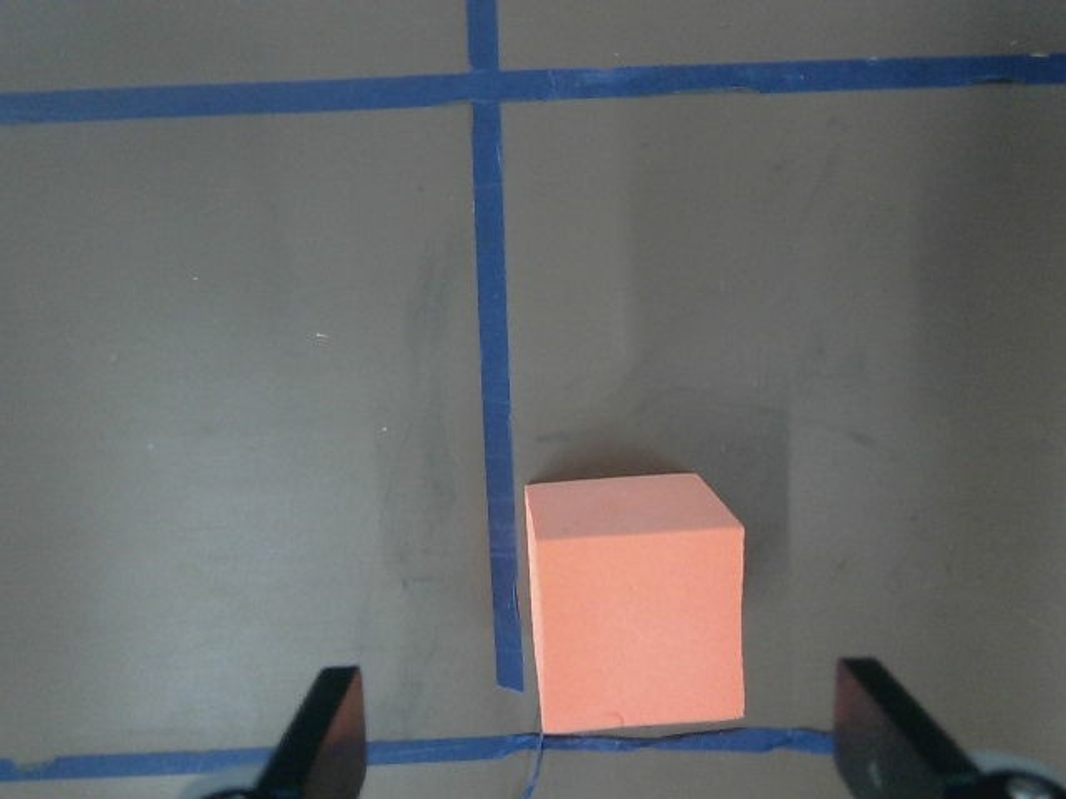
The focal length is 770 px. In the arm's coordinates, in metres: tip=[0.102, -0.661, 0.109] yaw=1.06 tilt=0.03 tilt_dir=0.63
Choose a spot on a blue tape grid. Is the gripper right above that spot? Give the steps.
Blue tape grid: at (742, 741)
Spot straight below the gripper: (572, 576)
Error right in the picture ≈ 0.068 m
Error up in the picture ≈ -0.090 m
Picture right, in the arm's axes = (cos(yaw), sin(yaw)) = (cos(1.06), sin(1.06)) = (0.489, 0.872)
Picture up, in the arm's axes = (-sin(yaw), cos(yaw)) = (-0.872, 0.489)
Move = error right * picture right + error up * picture up = 0.068 * (0.489, 0.872) + (-0.090) * (-0.872, 0.489) = (0.112, 0.015) m
Target = tip + move = (0.102, -0.661) + (0.112, 0.015) = (0.214, -0.646) m
Length of the move = sqrt(0.112^2 + 0.015^2) = 0.113 m
Lined up (within 0.02 m)? 0.113 >= 0.02, so no
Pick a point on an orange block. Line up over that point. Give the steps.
Orange block: at (635, 556)
Spot straight below the gripper: (572, 576)
Error right in the picture ≈ 0.018 m
Error up in the picture ≈ 0.005 m
Picture right, in the arm's axes = (cos(yaw), sin(yaw)) = (cos(1.06), sin(1.06)) = (0.489, 0.872)
Picture up, in the arm's axes = (-sin(yaw), cos(yaw)) = (-0.872, 0.489)
Move = error right * picture right + error up * picture up = 0.018 * (0.489, 0.872) + 0.005 * (-0.872, 0.489) = (0.004, 0.018) m
Target = tip + move = (0.102, -0.661) + (0.004, 0.018) = (0.106, -0.643) m
Length of the move = sqrt(0.004^2 + 0.018^2) = 0.018 m
Lined up already (within 0.02 m)? 0.018 < 0.02, so yes
